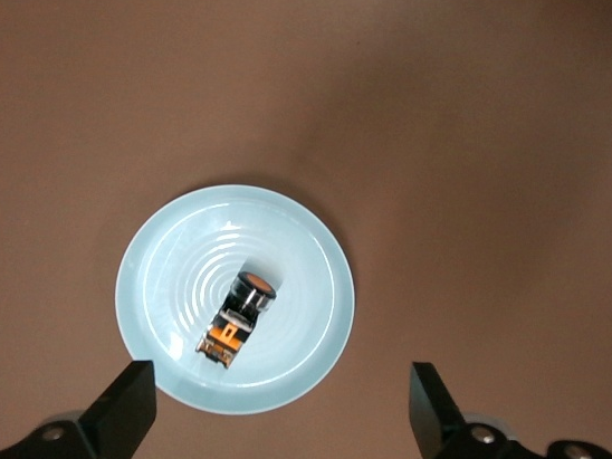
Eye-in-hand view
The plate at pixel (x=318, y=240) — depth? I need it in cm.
It's about 33.9 cm away.
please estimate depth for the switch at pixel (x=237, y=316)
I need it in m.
0.322 m, roughly.
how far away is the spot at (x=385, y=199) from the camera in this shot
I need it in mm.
It's roughly 349 mm from the lens.
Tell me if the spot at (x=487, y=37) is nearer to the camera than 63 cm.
yep
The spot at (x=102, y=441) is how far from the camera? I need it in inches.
The camera is 4.5 in from the spot at (x=102, y=441).
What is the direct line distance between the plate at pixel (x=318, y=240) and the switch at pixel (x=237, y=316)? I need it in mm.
Looks like 84 mm.
